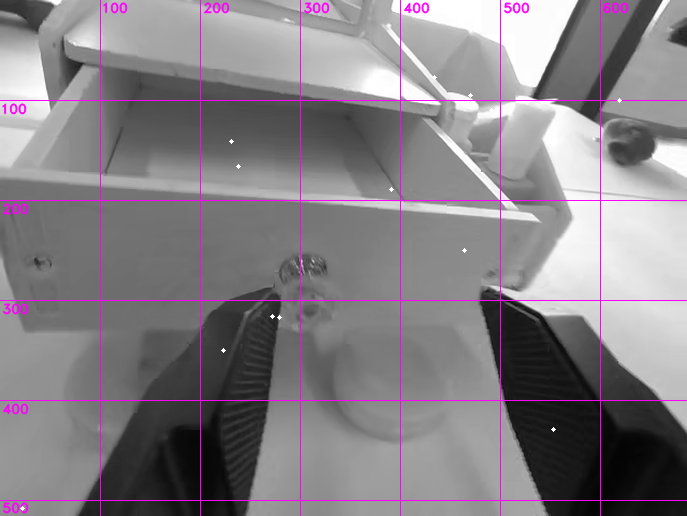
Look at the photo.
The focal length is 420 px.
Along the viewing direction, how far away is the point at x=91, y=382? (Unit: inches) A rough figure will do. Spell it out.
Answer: seven inches
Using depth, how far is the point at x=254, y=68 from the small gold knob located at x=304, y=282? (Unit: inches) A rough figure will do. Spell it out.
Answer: four inches
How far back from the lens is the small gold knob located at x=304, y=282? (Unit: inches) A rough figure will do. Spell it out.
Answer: four inches
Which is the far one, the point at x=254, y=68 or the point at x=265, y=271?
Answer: the point at x=254, y=68
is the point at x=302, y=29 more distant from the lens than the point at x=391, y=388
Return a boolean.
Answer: true
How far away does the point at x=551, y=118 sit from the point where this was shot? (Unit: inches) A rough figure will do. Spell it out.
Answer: ten inches
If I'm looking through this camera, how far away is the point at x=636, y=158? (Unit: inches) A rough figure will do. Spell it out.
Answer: twenty-four inches
